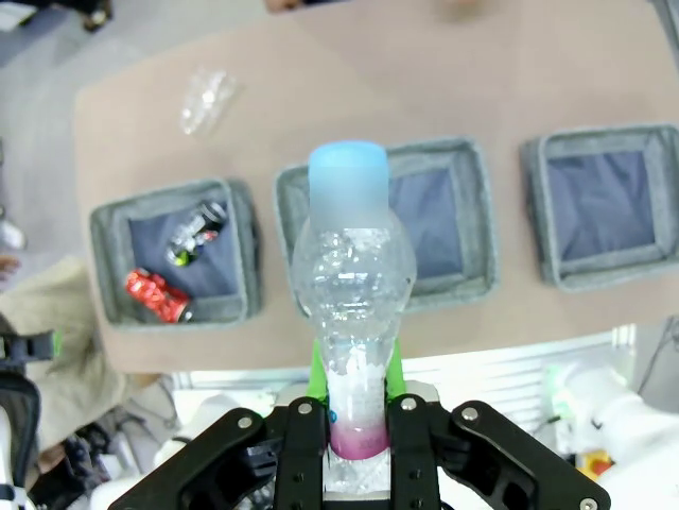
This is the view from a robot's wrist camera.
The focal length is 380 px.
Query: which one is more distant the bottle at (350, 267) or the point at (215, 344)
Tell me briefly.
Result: It's the point at (215, 344).
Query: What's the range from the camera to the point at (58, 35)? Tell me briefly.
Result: The camera is 1.70 m from the point at (58, 35).
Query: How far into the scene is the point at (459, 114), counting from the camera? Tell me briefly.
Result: Roughly 0.54 m from the viewpoint.
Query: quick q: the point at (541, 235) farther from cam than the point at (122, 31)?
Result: nope
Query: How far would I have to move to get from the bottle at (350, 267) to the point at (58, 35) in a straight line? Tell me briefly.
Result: Close to 2.81 m.
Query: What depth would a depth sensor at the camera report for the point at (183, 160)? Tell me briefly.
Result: Close to 0.62 m.
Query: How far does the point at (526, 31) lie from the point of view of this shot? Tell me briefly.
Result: The point at (526, 31) sits about 0.50 m away.
